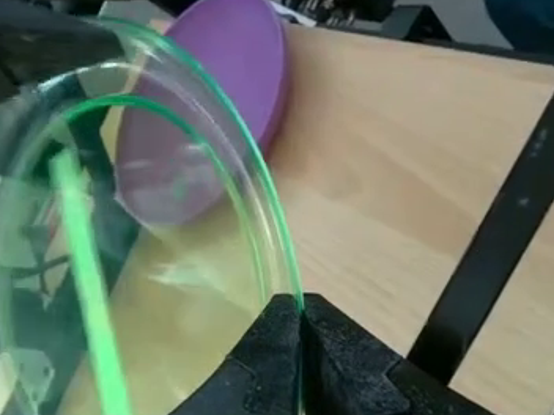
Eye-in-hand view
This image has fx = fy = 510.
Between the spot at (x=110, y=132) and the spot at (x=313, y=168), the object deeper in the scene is the spot at (x=313, y=168).
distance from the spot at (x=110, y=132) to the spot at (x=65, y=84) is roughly 0.02 m
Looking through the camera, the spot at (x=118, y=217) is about 0.15 m away.
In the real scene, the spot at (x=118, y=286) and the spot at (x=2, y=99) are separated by 0.06 m, point to point.
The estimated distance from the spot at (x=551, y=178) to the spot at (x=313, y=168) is 0.23 m.
